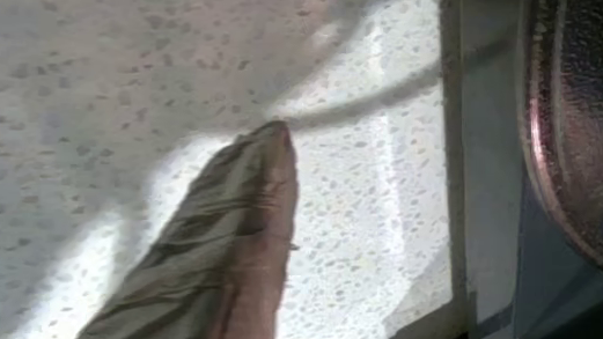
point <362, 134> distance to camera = 24.2cm.
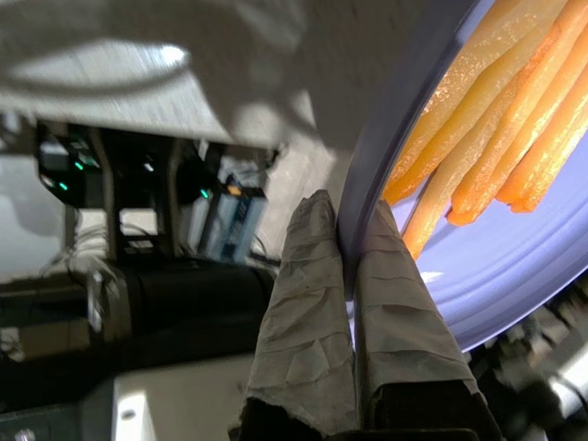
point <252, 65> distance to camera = 18.0cm.
